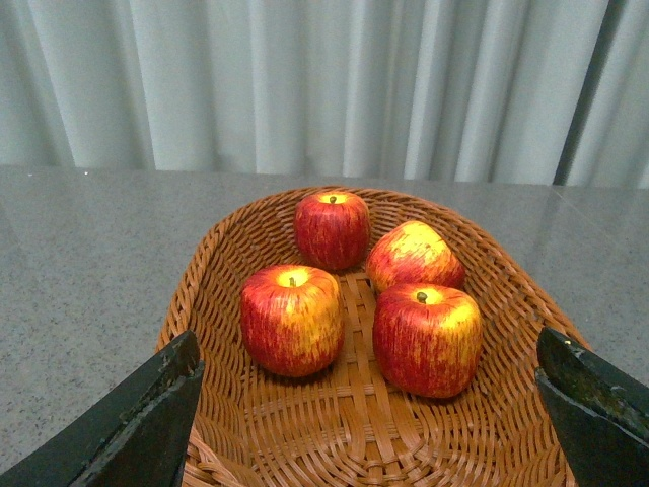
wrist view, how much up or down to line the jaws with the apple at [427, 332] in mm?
87 mm down
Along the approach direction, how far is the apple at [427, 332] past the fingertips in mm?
About 95 mm
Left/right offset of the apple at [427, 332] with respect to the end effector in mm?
48 mm right
